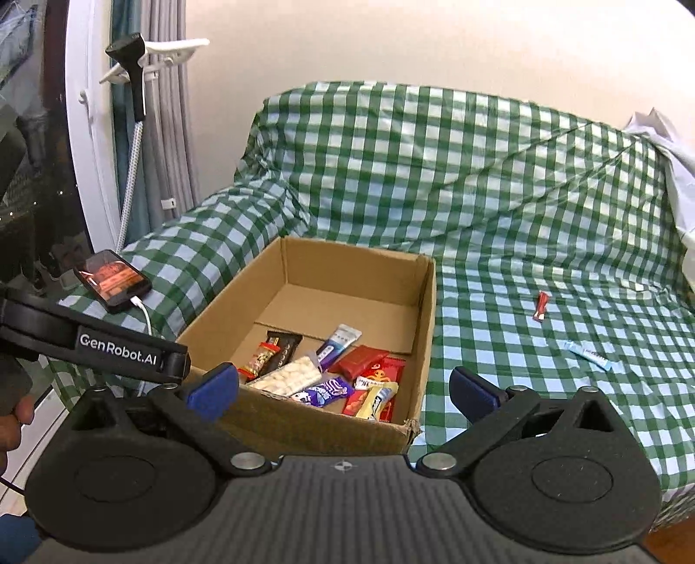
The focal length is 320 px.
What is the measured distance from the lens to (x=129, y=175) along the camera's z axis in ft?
2.325

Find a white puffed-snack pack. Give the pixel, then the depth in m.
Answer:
[287,375], 0.394 m

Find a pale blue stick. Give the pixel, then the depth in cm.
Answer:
[589,355], 48.0 cm

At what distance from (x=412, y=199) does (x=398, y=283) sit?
30.5 cm

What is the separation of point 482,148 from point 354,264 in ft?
1.534

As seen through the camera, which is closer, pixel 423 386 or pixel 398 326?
pixel 423 386

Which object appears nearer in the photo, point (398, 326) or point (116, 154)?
point (398, 326)

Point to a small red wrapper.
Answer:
(541, 306)

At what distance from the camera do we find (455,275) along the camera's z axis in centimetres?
73.2

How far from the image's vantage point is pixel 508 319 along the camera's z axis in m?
0.591

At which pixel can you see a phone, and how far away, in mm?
(113, 280), 376 mm

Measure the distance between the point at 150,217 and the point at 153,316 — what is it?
0.680 m

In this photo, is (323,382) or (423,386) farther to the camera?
(323,382)

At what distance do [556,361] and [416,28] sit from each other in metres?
0.922

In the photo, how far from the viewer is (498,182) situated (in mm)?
716

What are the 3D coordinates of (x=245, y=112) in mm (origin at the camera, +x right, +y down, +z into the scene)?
(-332, -605, 947)

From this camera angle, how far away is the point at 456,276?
72.7cm

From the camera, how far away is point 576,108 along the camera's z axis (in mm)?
684

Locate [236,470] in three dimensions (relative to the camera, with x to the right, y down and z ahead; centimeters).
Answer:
(-2.1, 3.5, 5.4)

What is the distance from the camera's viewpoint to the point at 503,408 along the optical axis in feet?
0.251

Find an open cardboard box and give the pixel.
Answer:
(428, 313)

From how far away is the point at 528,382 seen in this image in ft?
1.491

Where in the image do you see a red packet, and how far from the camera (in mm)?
(363,360), 449 mm
